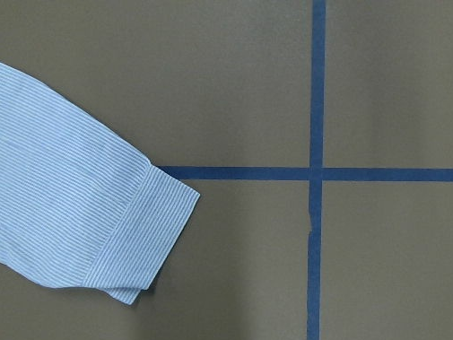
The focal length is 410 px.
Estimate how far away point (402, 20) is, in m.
0.310
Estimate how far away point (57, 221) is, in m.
0.320
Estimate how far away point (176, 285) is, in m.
0.325
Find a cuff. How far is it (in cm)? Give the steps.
Pixel: (126, 265)
Edges: (110, 293), (176, 180)
Apparent size = √((176 − 110)² + (293 − 180)²) = 131 px
Physical size ≈ 10.0 cm
Depth = focal length × physical size ÷ apparent size = 410 × 10.0 ÷ 131 = 31.3 cm
